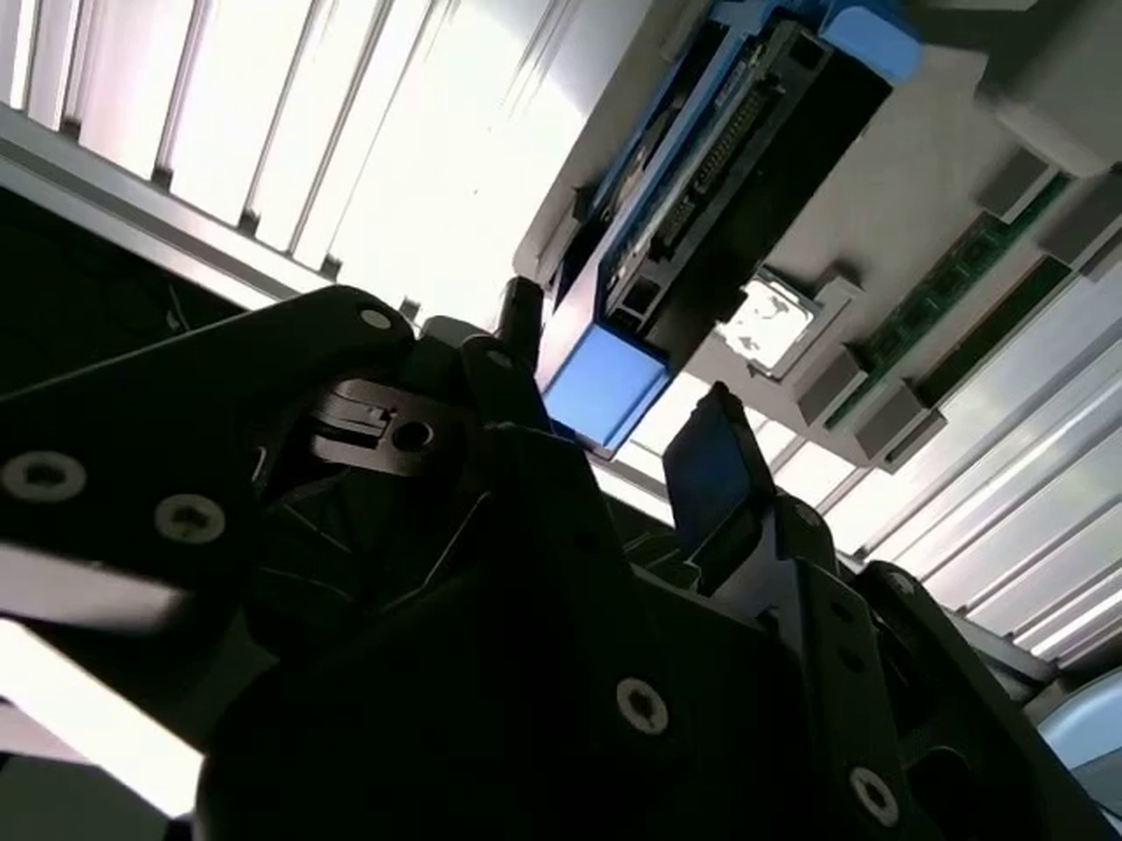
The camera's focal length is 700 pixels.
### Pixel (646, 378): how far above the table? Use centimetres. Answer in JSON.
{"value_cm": 16.1}

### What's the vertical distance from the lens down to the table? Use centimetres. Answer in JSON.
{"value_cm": 29.9}

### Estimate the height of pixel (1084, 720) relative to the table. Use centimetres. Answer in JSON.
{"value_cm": 3.5}

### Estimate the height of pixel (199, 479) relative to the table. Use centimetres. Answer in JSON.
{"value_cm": 24.7}

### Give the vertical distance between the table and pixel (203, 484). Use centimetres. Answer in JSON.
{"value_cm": 24.7}

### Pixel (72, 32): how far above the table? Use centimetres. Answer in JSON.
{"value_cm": 0.0}

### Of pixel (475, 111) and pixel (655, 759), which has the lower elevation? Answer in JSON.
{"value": "pixel (475, 111)"}

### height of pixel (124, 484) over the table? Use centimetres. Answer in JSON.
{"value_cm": 25.0}

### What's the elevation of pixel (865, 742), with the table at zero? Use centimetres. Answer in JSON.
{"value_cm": 25.3}

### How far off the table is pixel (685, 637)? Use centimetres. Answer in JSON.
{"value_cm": 24.1}

